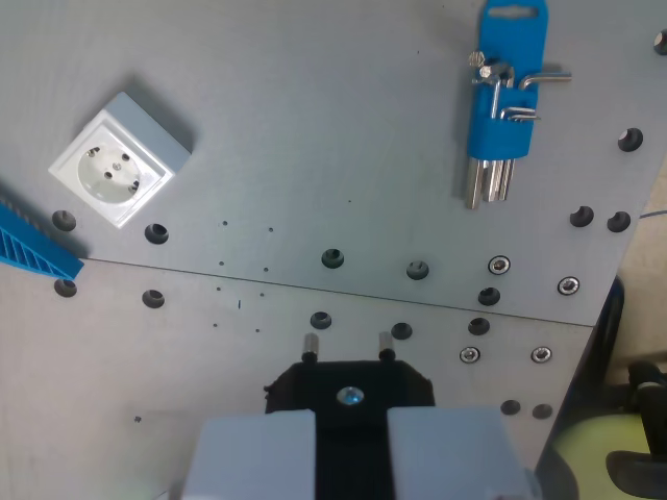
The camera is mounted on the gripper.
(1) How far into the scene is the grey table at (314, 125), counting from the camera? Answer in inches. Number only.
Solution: 18.1
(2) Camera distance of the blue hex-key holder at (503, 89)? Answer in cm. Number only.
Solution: 42.8
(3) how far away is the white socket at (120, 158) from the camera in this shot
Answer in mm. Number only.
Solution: 436
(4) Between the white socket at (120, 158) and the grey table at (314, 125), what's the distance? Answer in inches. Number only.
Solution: 5.3
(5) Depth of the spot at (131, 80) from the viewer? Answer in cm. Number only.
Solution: 44.5
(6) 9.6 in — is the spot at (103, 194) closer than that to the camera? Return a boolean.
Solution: false
